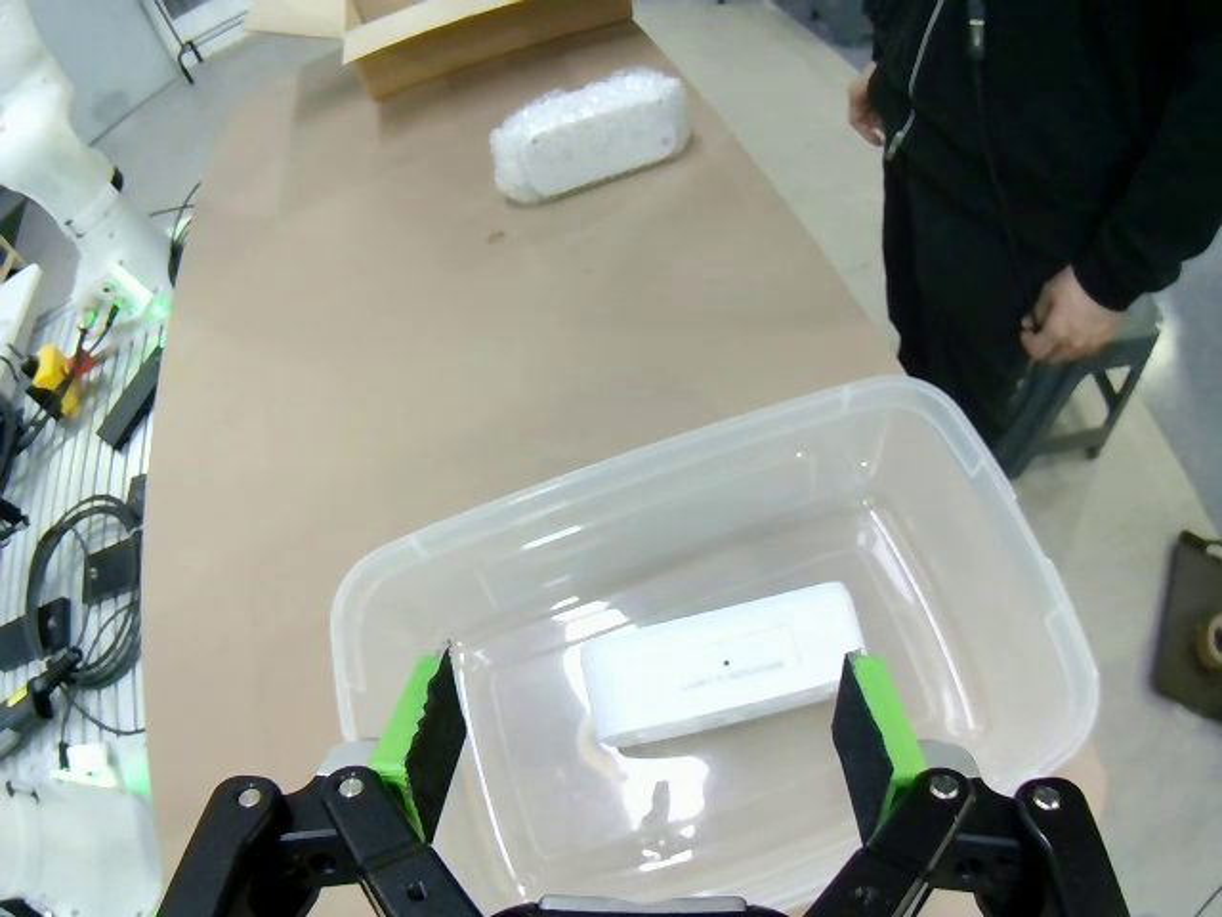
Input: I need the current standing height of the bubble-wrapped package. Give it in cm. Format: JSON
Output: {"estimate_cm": 7.8}
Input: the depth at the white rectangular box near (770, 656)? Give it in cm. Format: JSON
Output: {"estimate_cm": 30.4}
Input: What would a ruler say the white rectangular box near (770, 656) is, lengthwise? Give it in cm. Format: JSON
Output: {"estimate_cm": 13.0}
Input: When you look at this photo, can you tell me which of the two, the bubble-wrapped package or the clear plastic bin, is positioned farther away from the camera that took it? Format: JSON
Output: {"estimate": "bubble-wrapped package"}
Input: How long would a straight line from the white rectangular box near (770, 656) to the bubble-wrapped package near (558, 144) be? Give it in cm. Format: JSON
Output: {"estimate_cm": 43.5}
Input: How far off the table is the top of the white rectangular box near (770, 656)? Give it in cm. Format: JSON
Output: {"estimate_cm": 7.4}
